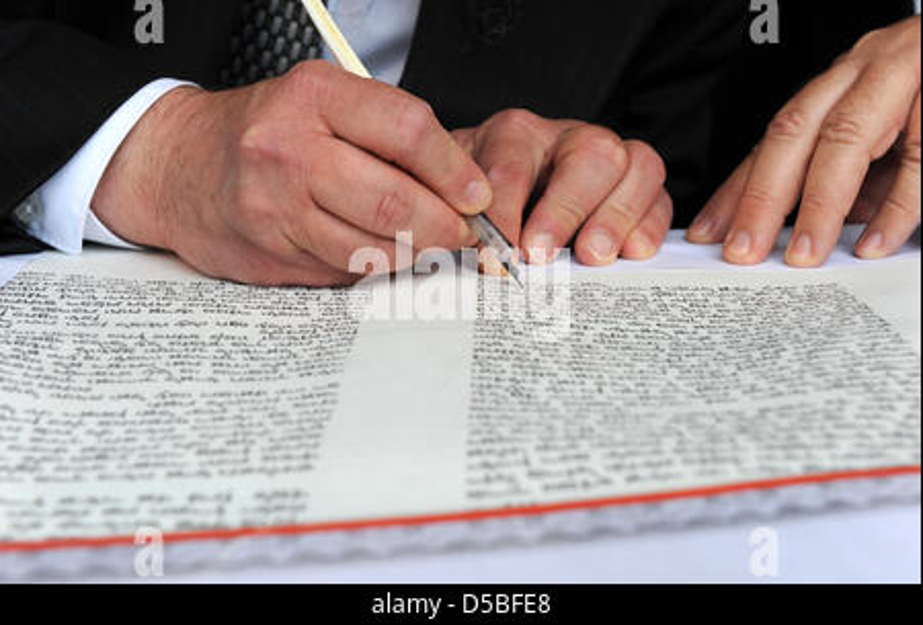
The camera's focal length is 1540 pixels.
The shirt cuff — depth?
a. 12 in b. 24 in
b
